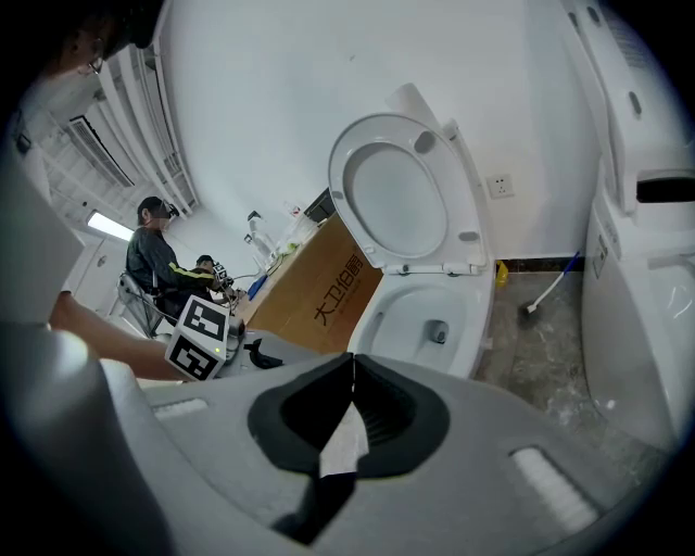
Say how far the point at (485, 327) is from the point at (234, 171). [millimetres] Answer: Close to 1910 mm.
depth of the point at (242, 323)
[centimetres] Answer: I'd estimate 21.1 cm.
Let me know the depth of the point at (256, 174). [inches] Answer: About 41.3 in from the camera.
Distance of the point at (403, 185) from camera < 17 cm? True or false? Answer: false
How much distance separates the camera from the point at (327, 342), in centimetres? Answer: Its depth is about 67.5 cm.
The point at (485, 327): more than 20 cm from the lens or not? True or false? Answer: true
